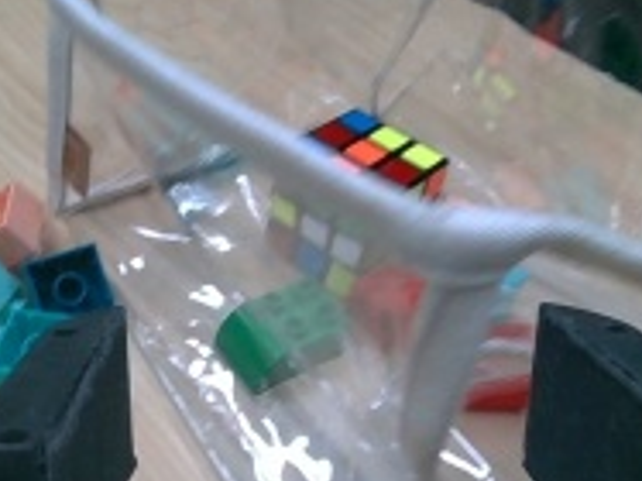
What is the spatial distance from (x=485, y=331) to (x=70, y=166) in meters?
0.269

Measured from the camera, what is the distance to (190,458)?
0.896 ft

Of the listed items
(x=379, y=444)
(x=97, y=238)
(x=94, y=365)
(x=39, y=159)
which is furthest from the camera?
(x=39, y=159)

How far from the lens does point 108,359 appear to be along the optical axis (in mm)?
87

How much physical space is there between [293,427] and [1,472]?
9.13 inches

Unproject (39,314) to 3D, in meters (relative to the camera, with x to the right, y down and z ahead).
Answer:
(-0.111, 0.029, 0.286)

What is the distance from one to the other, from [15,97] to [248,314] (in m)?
0.232

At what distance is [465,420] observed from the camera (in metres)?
0.303

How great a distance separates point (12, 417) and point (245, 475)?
0.213 metres

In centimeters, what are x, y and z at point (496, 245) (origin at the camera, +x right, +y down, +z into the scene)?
(2.3, 0.1, 10.2)

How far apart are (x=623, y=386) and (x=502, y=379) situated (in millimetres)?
226

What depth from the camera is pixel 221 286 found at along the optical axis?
343 millimetres

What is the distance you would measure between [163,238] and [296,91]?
156mm

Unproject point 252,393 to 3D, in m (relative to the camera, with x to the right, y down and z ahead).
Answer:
(-0.028, 0.062, 0.299)

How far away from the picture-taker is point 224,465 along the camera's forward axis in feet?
0.896

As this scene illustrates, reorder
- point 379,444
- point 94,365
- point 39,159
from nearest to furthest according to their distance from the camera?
point 94,365 → point 379,444 → point 39,159

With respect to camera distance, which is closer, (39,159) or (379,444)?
(379,444)

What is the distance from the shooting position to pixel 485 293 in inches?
4.24

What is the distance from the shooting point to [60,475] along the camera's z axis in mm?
68

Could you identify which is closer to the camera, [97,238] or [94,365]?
[94,365]

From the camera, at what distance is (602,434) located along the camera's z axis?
0.283 feet

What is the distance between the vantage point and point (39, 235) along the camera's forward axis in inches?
12.72
